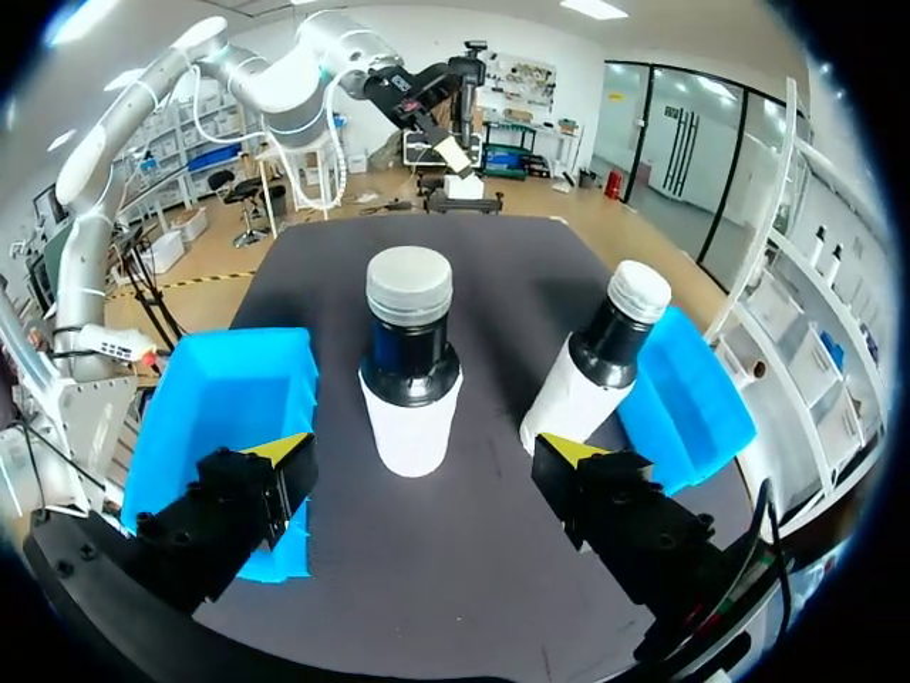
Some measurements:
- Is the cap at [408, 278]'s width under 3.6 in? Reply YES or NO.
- YES
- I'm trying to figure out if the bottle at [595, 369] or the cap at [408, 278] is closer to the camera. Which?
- the cap
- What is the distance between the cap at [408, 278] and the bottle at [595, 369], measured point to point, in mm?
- 136 mm
